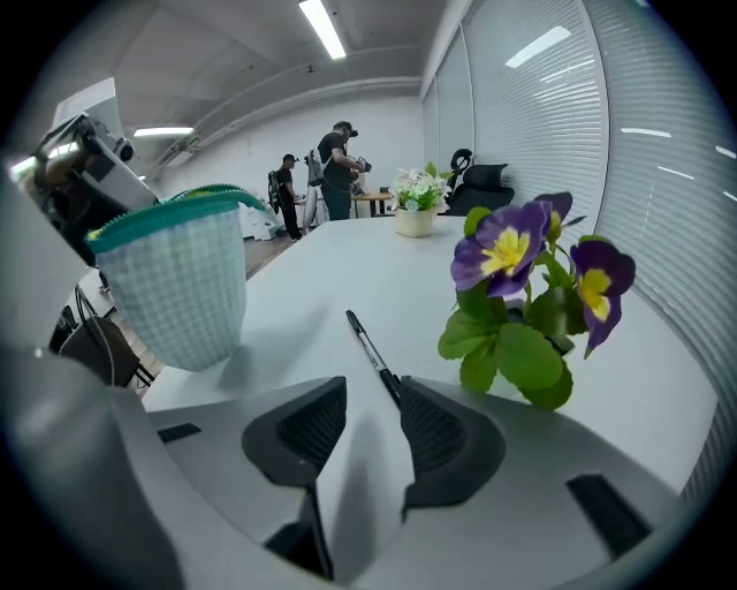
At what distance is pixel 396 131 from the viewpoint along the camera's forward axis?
253.5cm

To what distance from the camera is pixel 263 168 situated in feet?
9.81

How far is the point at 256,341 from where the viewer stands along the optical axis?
202 millimetres

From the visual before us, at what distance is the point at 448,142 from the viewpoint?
149.8cm

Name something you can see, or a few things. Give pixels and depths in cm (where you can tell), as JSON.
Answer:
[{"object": "purple potted flower", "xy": [523, 300]}, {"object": "black pen", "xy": [365, 341], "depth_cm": 18.6}]

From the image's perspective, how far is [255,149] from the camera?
8.998 ft

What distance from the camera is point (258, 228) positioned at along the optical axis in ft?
12.06

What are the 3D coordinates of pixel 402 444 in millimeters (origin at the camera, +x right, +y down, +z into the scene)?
(22, 114, 106)

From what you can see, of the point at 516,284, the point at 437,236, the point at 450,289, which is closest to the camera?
the point at 516,284

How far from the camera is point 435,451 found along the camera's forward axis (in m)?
0.07

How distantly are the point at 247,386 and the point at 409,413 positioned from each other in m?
0.17

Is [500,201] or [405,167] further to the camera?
[405,167]

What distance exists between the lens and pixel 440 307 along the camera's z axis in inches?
9.21

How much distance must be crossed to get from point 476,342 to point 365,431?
4.31 inches

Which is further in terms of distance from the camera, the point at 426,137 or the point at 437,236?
the point at 426,137

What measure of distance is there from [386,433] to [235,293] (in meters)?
0.20

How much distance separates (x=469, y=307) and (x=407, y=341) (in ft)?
0.40

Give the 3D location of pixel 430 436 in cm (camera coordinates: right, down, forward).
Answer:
(3.1, 7.7, 7.6)
